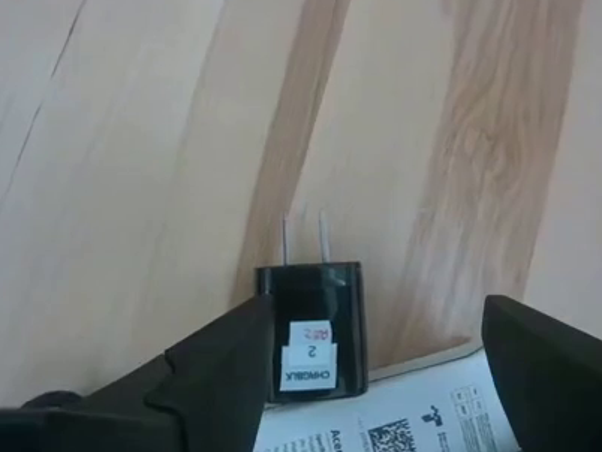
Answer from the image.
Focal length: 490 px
Determine whether the black plug adapter at pixel (310, 333) is within 2 centimeters of the end-effector fingertips. (yes/no)
Answer:
No.
Test item: indicate whether the white printed card at pixel (408, 436) is located left or right of the gripper. Reply in plain English.
Answer:
Measured against the claw, the white printed card at pixel (408, 436) lies right.
Say the depth of the white printed card at pixel (408, 436). Report lengths in centimetres. Round it. Reply in plain English.
Answer:
Relative to the camera, the white printed card at pixel (408, 436) sits at a depth of 15 centimeters.
